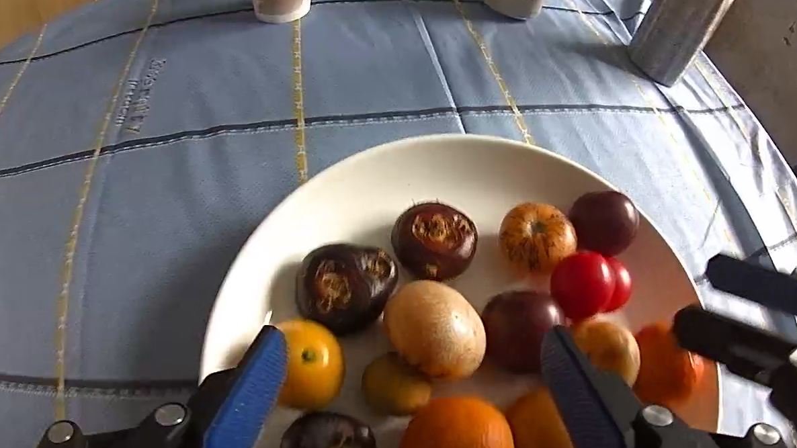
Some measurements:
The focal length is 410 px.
### What width must the gripper clear to close on the pale tan round fruit @ <432, 325>, in millimeters? No need to be exact.
44 millimeters

### Please tell me the depth of the small red tomato @ <581, 283> as seen from the camera. Answer in millimeters. No need to be exact.
173 millimeters

